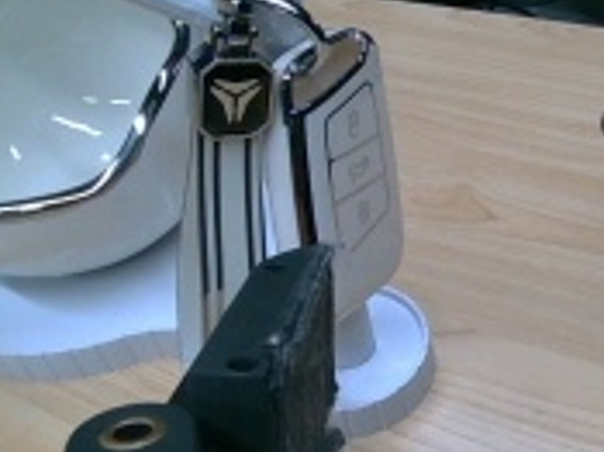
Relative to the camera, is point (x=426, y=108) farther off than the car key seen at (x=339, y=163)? Yep.
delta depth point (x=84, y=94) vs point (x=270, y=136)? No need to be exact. Approximately 19 cm.
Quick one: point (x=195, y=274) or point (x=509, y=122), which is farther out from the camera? Point (x=509, y=122).
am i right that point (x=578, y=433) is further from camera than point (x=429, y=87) Nope.
